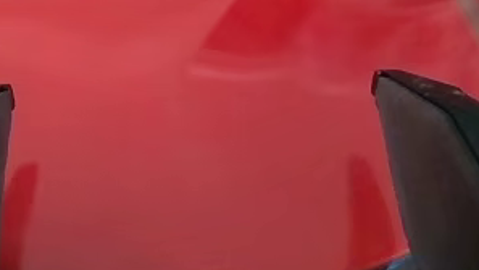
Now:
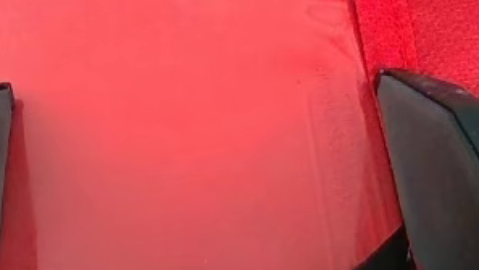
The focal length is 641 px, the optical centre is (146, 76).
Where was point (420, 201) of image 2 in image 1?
on the gripper
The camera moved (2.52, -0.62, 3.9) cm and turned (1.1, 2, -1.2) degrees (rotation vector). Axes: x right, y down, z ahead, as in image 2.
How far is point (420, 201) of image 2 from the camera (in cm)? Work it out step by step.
Same point in image 1: it moves with the camera, so can't triangulate
Depth ≈ 10.2 cm
